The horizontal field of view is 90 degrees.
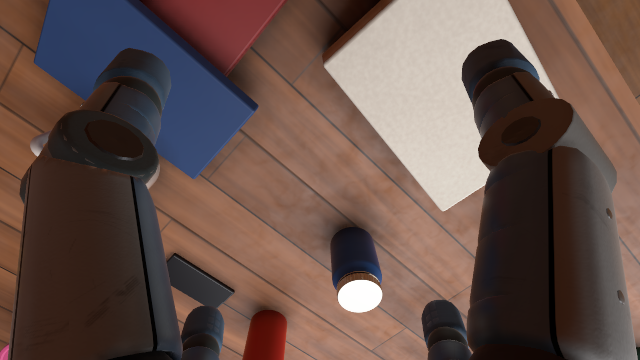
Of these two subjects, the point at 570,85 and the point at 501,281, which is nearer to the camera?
the point at 501,281

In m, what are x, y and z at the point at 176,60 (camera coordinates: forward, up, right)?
(0.337, 0.124, -0.149)

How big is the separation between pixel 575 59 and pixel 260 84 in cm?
38.4

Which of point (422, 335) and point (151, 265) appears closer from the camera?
point (151, 265)

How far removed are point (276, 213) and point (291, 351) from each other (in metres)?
0.312

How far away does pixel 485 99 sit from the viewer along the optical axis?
0.311 feet

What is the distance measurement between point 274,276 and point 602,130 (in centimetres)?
51.7

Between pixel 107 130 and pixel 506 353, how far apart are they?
0.288ft

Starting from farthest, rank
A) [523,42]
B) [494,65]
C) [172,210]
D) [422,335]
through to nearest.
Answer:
[422,335] → [172,210] → [523,42] → [494,65]

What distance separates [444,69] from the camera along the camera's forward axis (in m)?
0.309

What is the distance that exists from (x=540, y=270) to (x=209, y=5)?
1.253 ft

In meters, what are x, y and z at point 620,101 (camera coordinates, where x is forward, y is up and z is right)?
(0.415, 0.101, 0.385)

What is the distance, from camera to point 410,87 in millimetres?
316

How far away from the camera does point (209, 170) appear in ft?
1.484

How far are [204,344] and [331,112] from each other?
0.318m

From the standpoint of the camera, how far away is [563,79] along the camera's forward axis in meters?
0.402

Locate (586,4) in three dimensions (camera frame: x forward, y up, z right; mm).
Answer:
(1030, 559, 848)

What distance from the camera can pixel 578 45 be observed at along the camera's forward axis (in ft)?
1.262

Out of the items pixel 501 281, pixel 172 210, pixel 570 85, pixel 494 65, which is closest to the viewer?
pixel 501 281

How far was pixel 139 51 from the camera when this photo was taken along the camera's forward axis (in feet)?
0.382

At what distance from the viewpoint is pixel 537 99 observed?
79mm

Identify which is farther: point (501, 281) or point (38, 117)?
point (38, 117)

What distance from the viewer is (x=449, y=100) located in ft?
1.057
